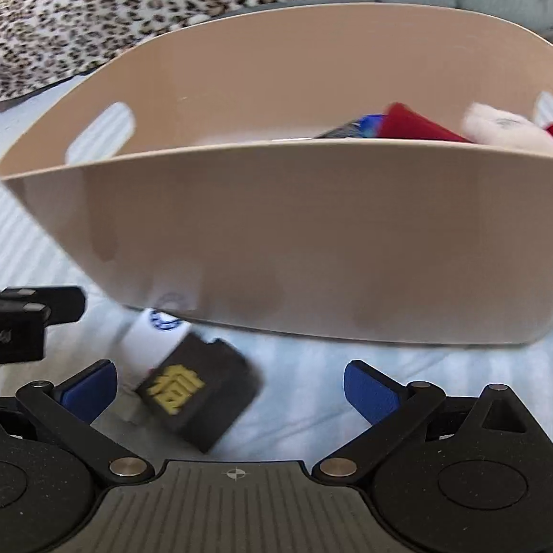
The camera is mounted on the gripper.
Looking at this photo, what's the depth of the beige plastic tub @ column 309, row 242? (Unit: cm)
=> Around 10.6 cm.
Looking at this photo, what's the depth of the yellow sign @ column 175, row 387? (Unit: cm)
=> Around 14.2 cm.
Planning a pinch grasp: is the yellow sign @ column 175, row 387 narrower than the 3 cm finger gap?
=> Yep.
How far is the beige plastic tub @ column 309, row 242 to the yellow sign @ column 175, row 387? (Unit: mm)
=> Around 81 mm.
